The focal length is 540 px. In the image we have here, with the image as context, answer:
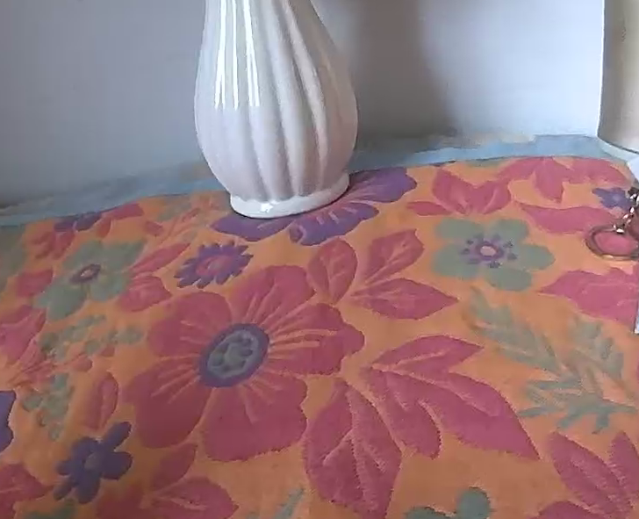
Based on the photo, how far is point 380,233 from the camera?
277 millimetres

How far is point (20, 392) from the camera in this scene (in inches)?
8.62

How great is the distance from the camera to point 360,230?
283mm

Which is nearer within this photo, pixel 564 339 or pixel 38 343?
pixel 564 339

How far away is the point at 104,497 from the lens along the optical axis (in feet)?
0.535

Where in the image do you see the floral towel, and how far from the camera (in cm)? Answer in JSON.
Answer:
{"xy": [328, 385], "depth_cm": 19.2}

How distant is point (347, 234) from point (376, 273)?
1.59 inches

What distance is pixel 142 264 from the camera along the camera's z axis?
0.294 m

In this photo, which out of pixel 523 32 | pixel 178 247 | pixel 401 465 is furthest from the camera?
pixel 523 32

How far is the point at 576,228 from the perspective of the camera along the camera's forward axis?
0.856ft

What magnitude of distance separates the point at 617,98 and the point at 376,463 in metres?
0.325

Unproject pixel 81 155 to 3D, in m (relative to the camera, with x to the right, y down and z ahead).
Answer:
(-0.205, -0.099, 0.436)

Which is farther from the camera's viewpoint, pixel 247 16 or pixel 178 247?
pixel 178 247

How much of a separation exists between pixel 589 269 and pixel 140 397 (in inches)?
8.08

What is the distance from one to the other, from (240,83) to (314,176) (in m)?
0.068

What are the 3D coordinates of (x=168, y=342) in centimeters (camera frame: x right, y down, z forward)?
(-6.7, 3.4, 23.0)

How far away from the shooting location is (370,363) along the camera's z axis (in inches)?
7.81

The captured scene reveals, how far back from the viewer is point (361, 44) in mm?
380

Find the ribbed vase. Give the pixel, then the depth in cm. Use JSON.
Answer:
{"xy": [273, 60], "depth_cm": 26.8}
